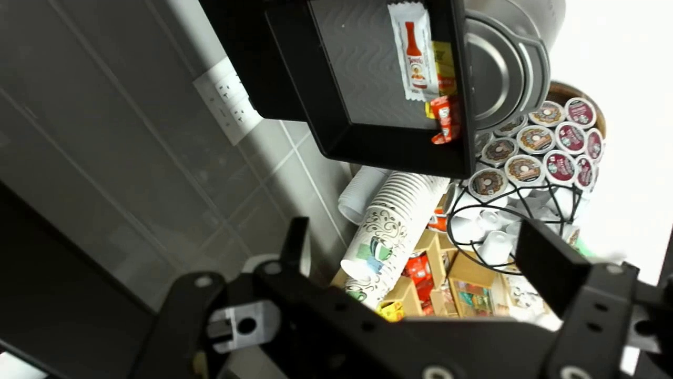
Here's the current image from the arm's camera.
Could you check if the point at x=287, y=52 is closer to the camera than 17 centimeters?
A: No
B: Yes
A
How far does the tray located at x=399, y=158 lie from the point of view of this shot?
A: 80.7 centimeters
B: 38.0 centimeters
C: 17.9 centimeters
B
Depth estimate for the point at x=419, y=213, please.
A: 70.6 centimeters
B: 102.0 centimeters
A
